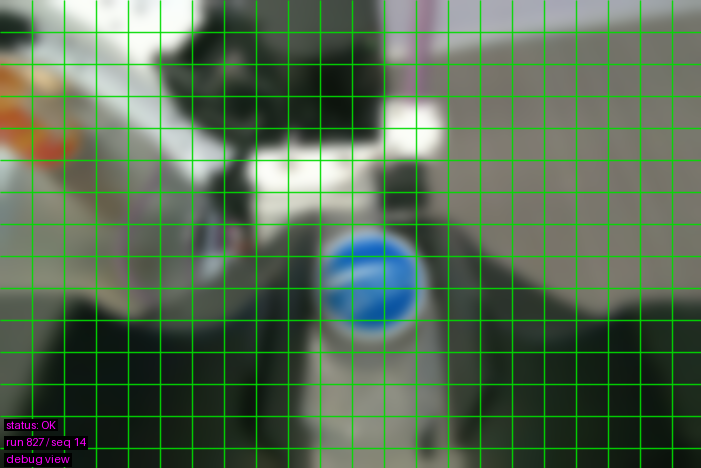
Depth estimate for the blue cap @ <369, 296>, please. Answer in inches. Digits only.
4.9

